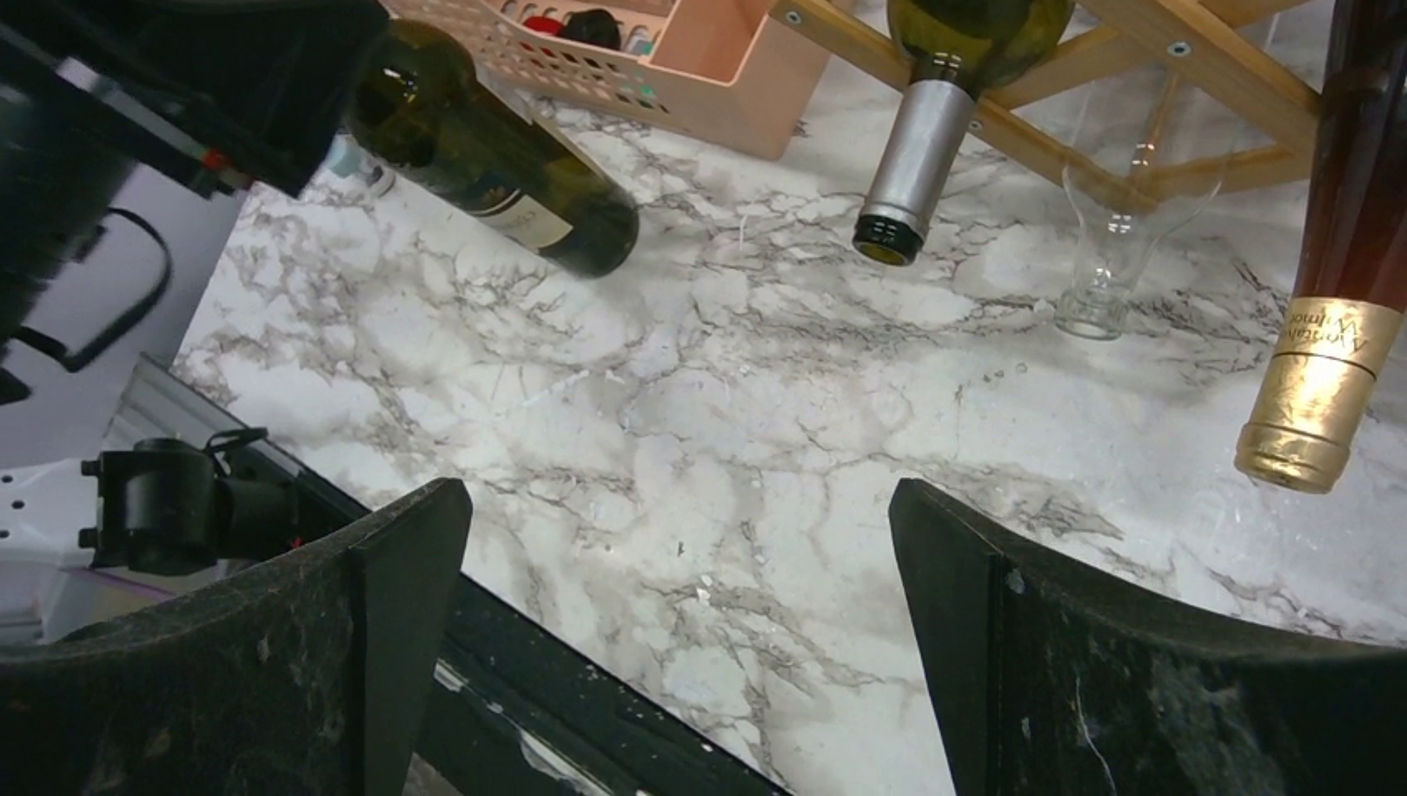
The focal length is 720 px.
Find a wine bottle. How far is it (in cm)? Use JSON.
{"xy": [457, 136], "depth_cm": 36.3}
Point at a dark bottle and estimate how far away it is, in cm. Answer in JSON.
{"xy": [1351, 286], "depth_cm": 23.2}
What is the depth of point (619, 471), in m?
0.488
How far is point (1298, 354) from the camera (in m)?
0.239
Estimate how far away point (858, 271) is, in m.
0.447
